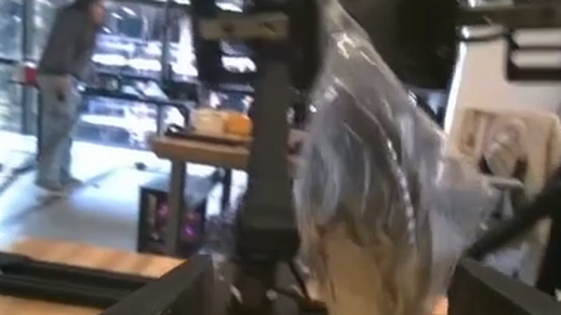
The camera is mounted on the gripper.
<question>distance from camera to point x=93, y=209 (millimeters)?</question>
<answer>Roughly 3491 millimeters</answer>
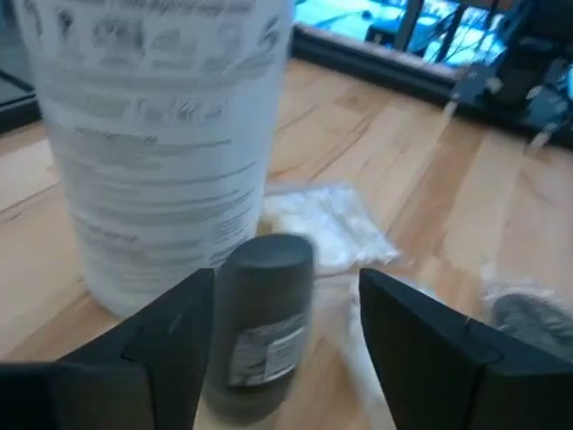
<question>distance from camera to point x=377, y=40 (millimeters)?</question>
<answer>Roughly 2318 millimeters</answer>
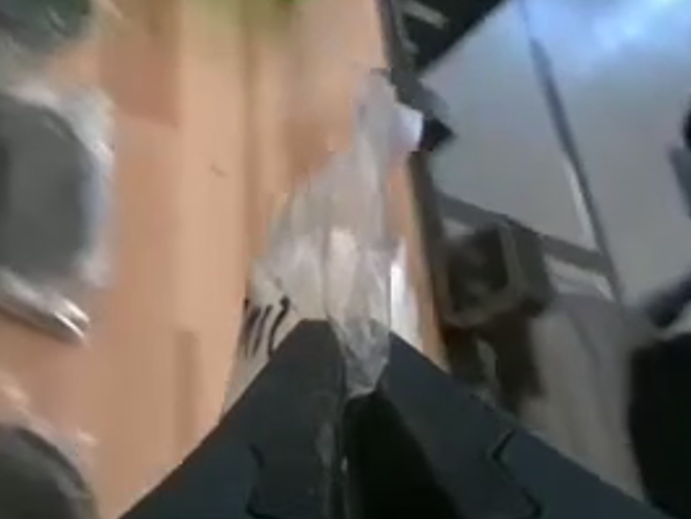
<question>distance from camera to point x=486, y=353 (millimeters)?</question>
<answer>Roughly 413 millimeters</answer>
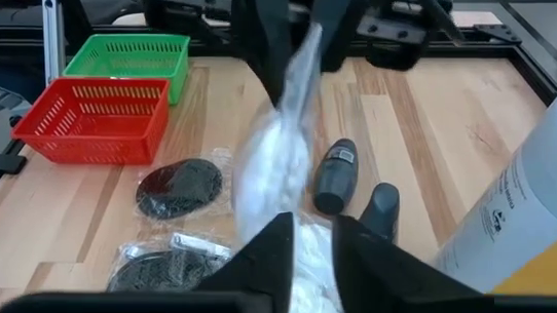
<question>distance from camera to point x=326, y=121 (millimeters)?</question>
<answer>Roughly 467 millimeters</answer>
